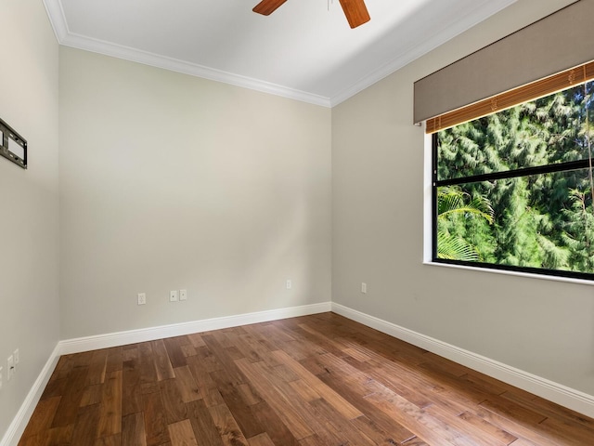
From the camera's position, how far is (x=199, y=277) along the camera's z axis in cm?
331

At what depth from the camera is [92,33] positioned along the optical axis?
2711mm

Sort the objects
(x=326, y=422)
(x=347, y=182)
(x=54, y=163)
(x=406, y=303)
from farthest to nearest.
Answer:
(x=347, y=182)
(x=406, y=303)
(x=54, y=163)
(x=326, y=422)

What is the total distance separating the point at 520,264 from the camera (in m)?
2.29

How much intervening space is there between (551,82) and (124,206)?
3.53 metres

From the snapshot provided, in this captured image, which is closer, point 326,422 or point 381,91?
point 326,422

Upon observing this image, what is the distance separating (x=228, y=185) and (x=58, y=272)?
1.75 metres

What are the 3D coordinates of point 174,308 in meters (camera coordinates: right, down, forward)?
(-1.26, 0.88, 3.20)

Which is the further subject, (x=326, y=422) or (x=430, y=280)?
(x=430, y=280)

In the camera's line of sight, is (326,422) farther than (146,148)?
No

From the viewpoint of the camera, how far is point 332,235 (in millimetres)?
4145

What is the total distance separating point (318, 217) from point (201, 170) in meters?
1.59

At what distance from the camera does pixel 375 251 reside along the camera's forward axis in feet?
11.2

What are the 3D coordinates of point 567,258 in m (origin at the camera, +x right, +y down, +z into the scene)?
(1.79, 0.24, 2.05)

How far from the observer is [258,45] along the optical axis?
2883mm

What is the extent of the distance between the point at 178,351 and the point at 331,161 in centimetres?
286

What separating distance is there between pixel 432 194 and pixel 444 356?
1432 millimetres

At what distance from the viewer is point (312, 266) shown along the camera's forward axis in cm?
404

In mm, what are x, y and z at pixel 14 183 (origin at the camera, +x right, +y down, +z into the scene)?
(-1537, -215, 1688)

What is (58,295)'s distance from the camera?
268 centimetres

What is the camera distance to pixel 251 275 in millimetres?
3609

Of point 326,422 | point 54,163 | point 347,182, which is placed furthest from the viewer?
point 347,182

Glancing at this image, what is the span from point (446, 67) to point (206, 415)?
125 inches
